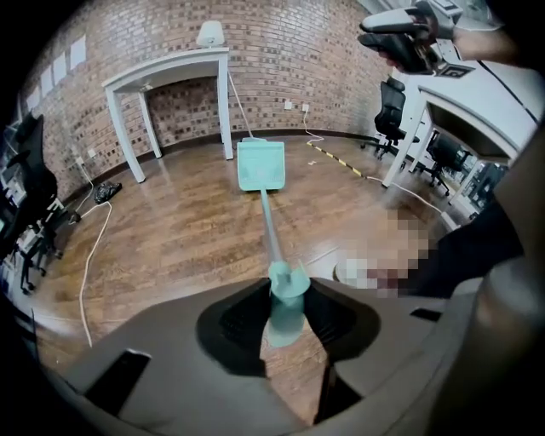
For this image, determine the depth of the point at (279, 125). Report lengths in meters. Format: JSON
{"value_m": 1.381}
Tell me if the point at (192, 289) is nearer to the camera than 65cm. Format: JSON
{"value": true}
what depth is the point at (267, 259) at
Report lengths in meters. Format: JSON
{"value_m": 0.404}
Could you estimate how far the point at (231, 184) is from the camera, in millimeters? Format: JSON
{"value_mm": 674}
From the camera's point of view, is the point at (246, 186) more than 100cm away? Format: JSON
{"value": false}
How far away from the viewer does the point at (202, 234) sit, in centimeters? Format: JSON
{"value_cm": 44.3}
